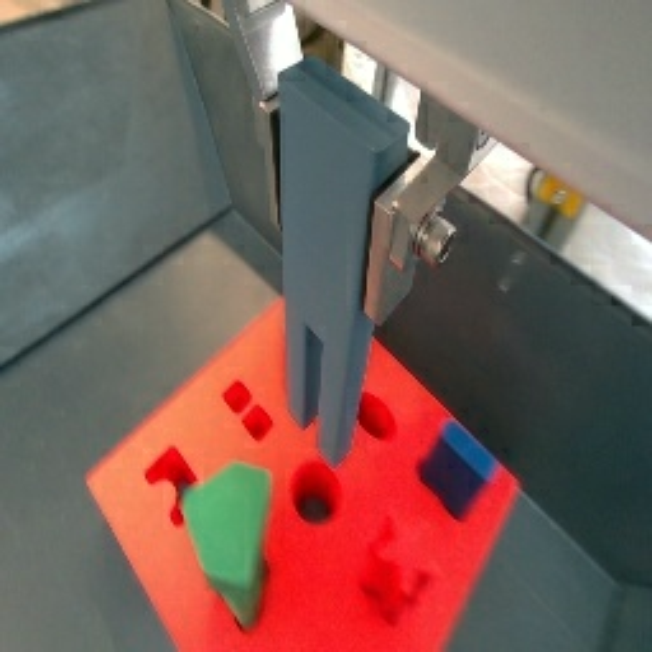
**Question:** Depth reading at the spot at pixel (108, 444)?
(A) 656 millimeters
(B) 347 millimeters
(C) 1238 millimeters
(D) 184 millimeters
**Answer:** (B)

**Question:** What is the distance between the camera and the spot at pixel (189, 452)?
(A) 166 millimeters
(B) 297 millimeters
(C) 52 millimeters
(D) 93 millimeters
**Answer:** (B)

**Question:** What distance separates the spot at pixel (615, 238) from the camera?
(A) 364 millimeters
(B) 169 millimeters
**Answer:** (A)

**Question:** What's the z-distance of the spot at pixel (131, 100) from the camera?
(A) 281 millimeters
(B) 444 millimeters
**Answer:** (B)

**Question:** How far is the spot at pixel (515, 248) from where the picture was taken?
(A) 186 millimeters
(B) 310 millimeters
**Answer:** (B)

